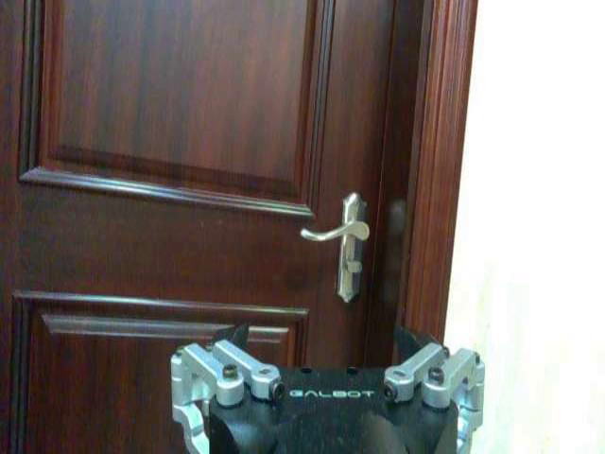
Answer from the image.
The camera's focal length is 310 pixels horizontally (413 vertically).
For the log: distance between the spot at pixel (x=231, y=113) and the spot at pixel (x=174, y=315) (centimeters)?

26.8 cm

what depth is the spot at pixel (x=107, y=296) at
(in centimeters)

48.5 cm

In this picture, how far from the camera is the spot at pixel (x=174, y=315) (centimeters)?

50.8 cm

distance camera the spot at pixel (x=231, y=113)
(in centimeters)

51.3 cm

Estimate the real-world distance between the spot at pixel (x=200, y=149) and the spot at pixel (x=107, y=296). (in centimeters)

22.8 cm

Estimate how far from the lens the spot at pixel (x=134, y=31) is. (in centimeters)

47.5 cm

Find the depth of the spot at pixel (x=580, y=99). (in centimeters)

55.1 cm

